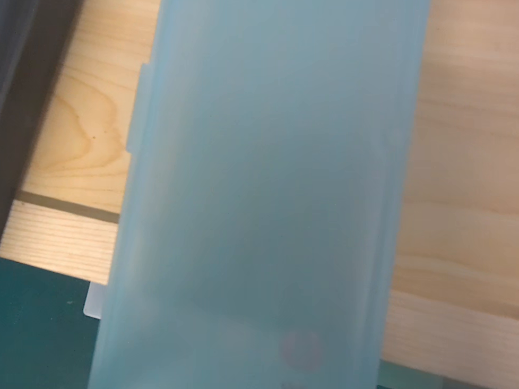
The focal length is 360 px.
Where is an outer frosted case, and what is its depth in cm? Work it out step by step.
Location: (235, 367)
Opposite edges: (121, 215), (393, 254)
Apparent size = √((393 − 121)² + (254 − 215)²) = 275 px
True size ≈ 7.7 cm
Depth = focal length × true size ÷ apparent size = 360 × 7.7 ÷ 275 = 10.1 cm
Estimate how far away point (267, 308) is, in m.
0.10
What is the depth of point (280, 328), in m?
0.09
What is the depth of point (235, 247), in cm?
9.9
